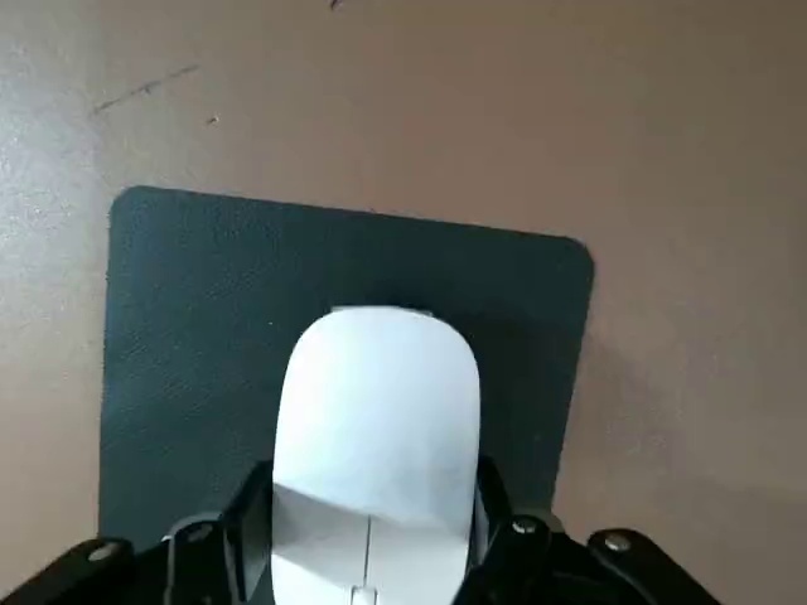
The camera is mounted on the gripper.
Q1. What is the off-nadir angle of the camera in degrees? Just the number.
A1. 8

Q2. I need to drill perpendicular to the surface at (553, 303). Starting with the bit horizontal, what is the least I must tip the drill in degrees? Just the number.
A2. 90

